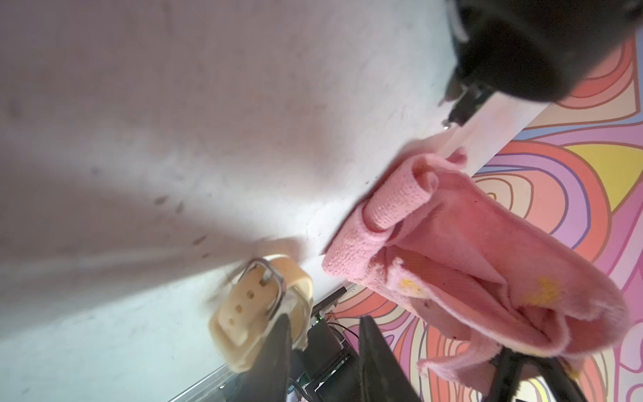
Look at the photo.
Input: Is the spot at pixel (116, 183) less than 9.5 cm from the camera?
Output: yep
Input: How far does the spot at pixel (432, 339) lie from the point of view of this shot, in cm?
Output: 57.7 cm
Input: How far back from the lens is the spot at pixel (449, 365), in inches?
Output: 6.1 in
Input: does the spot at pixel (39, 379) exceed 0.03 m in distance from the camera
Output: yep
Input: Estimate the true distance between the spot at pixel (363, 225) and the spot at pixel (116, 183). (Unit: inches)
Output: 4.0 in
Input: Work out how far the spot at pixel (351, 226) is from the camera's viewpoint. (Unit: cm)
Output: 13.0 cm
